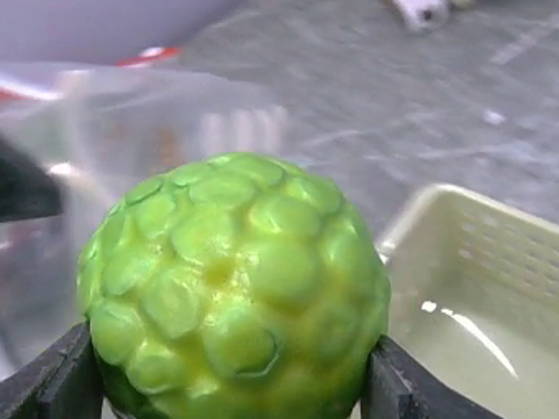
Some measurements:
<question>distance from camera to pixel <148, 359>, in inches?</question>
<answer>4.4 in from the camera.</answer>
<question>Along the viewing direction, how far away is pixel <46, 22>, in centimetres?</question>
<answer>The camera is 65.5 cm from pixel <46, 22>.</answer>
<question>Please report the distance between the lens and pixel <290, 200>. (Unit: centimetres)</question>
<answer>12.8 cm from the camera.</answer>
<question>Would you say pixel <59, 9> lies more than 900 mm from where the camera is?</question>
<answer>no</answer>
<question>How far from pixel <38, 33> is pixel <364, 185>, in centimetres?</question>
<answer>About 37.0 cm apart.</answer>
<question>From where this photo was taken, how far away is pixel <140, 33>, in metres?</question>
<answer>It's about 0.719 m away.</answer>
